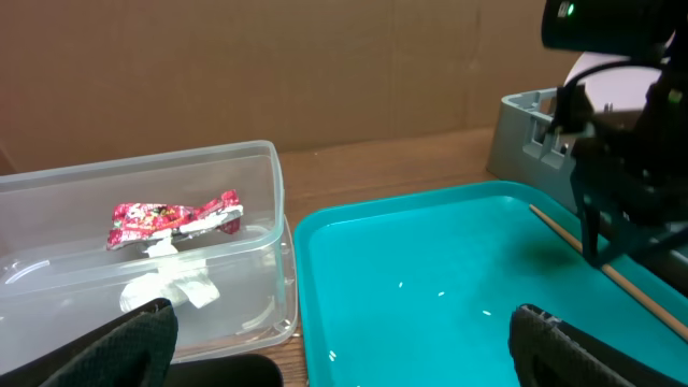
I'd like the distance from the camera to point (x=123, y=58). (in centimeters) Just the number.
51.0
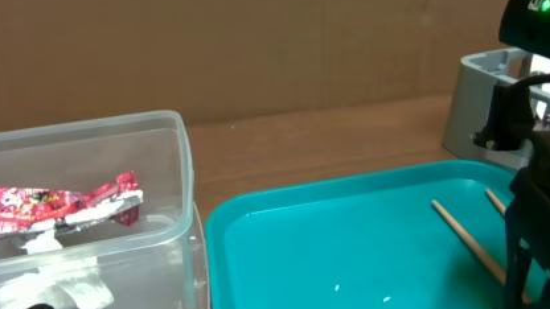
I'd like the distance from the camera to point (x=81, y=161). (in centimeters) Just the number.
38.1
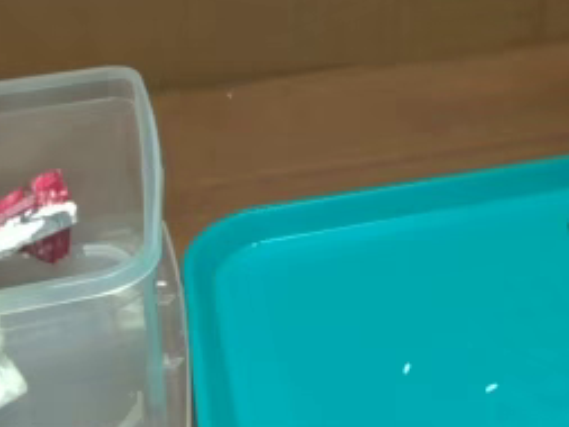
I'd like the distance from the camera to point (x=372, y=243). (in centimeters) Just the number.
40.8
